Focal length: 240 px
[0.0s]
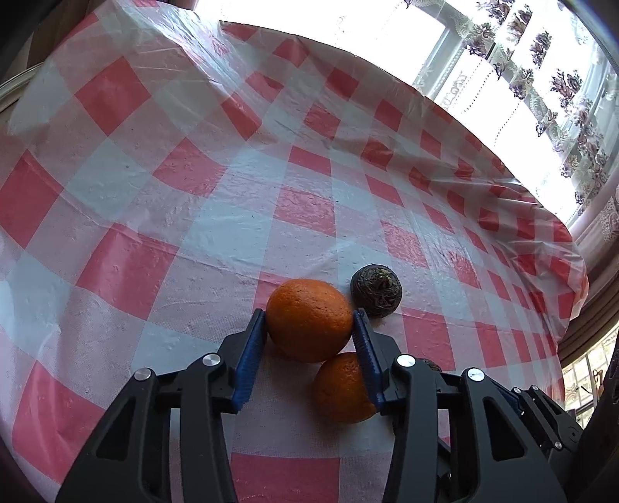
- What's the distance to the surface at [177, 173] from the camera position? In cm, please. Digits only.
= 17.4
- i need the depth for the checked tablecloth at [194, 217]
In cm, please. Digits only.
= 16.0
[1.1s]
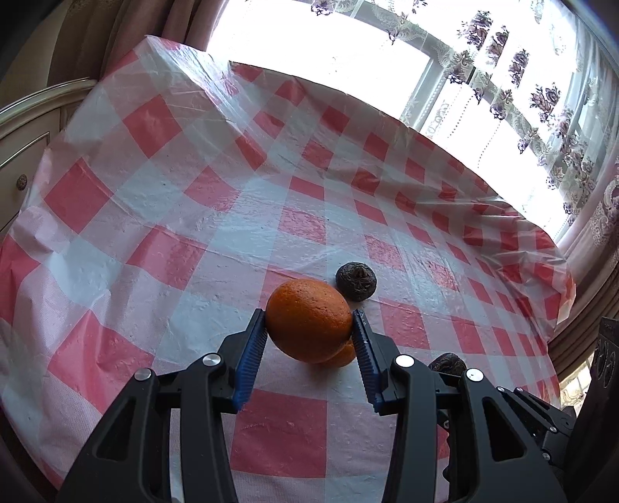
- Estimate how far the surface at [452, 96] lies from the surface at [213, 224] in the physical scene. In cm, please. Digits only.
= 69.3
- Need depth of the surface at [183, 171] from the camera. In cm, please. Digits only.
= 22.8
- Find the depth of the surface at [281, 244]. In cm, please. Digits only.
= 23.8
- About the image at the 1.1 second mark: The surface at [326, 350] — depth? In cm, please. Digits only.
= 10.6
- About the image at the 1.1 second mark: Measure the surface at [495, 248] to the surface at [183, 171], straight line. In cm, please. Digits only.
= 67.8
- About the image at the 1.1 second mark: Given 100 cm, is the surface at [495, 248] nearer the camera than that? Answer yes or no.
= Yes.
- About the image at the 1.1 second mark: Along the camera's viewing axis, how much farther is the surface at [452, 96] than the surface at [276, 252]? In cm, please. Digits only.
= 24.1
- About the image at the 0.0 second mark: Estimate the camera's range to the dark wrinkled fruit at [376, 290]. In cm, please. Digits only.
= 15.4
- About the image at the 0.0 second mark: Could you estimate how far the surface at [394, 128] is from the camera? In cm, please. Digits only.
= 39.8
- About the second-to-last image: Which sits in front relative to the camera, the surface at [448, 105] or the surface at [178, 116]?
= surface at [178, 116]
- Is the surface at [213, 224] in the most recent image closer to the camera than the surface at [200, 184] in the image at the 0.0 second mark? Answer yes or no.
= No.
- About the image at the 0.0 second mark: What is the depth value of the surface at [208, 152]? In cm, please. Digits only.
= 20.5
